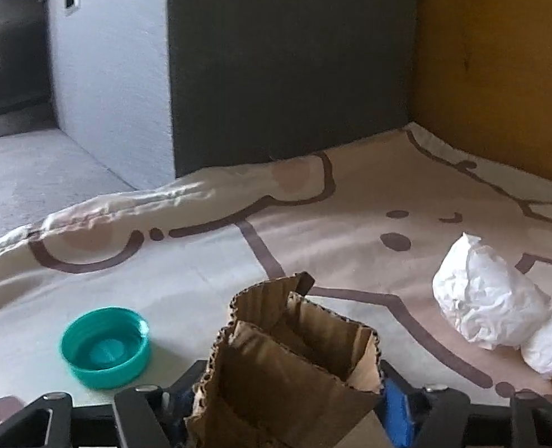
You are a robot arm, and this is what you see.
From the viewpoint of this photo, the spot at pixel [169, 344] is 8 inches away.
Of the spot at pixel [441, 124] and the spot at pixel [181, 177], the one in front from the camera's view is the spot at pixel [181, 177].
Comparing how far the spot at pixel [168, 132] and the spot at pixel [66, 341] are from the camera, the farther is the spot at pixel [168, 132].
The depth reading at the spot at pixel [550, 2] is 14 inches.
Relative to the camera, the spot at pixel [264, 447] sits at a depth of 5 inches.
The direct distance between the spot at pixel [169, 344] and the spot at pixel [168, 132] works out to 8 inches.
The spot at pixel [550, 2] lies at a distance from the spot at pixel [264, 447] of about 21 inches.
